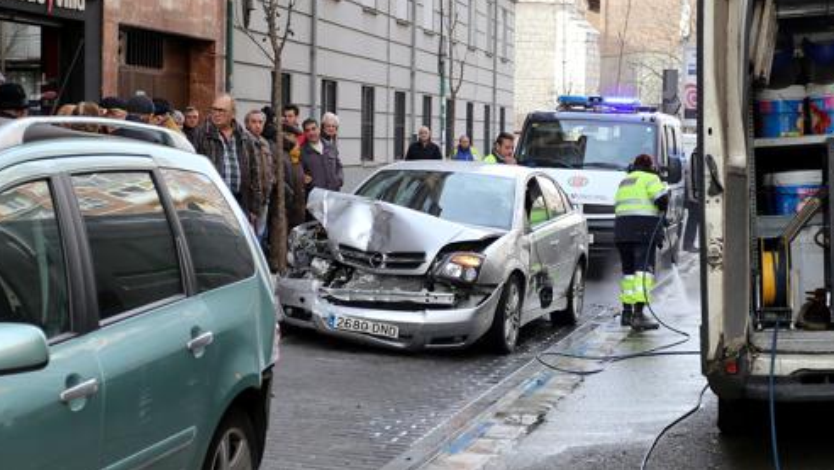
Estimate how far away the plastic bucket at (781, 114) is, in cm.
787.5
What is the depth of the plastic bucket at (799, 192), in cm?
766.0
